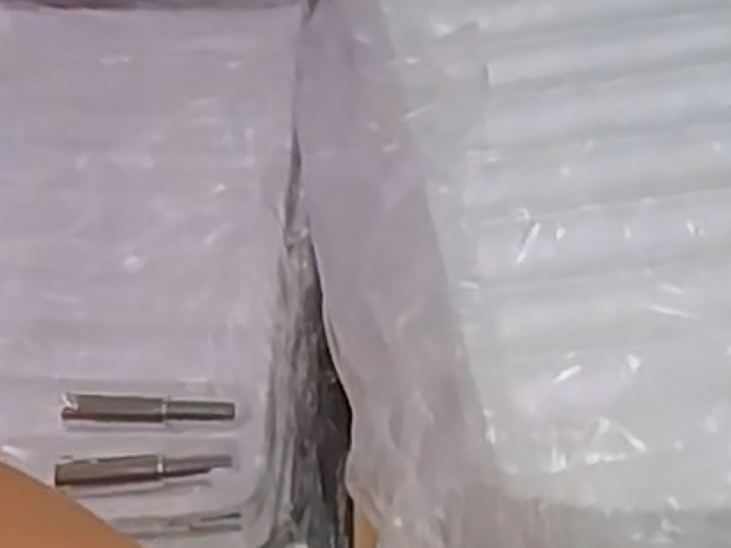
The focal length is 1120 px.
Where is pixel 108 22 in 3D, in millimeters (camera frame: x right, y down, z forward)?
(-151, -148, 657)

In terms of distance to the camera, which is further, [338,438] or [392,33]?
[338,438]

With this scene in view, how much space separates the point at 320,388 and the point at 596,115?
0.23 meters

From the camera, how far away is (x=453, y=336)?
1.160 feet

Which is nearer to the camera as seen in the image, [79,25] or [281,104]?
[281,104]

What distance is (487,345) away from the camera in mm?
358

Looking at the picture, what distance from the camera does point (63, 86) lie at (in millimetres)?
630

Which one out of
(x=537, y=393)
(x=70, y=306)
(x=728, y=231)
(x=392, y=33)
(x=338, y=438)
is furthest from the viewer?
(x=338, y=438)

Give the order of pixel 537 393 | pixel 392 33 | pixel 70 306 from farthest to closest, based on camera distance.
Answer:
1. pixel 70 306
2. pixel 392 33
3. pixel 537 393

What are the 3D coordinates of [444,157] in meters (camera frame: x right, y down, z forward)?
(0.028, -0.041, 0.396)

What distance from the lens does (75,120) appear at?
0.61m

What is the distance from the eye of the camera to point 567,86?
432mm

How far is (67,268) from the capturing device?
56.1cm

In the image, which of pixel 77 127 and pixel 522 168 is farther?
pixel 77 127

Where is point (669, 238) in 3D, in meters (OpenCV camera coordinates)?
(0.107, -0.013, 0.394)

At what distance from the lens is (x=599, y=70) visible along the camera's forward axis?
437 millimetres

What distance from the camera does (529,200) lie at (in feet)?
1.32

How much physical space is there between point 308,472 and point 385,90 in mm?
221

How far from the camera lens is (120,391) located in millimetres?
523

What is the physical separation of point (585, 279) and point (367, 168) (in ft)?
0.31

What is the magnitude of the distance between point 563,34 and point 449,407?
7.15 inches

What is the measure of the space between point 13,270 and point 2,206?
0.145 feet

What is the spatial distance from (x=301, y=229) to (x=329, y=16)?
12.2 centimetres
